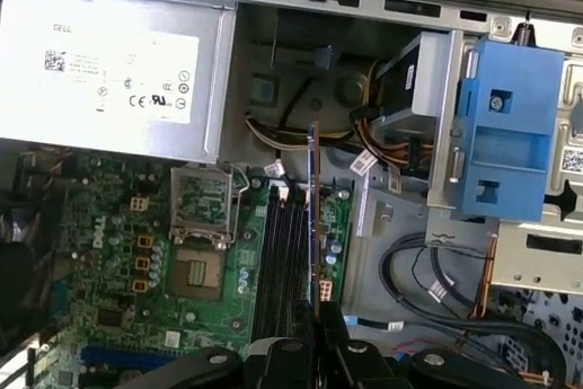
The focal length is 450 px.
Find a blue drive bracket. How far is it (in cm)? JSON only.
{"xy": [509, 143], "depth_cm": 21.5}
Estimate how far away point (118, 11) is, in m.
0.217
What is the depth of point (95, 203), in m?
0.363
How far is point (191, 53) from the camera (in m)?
0.218
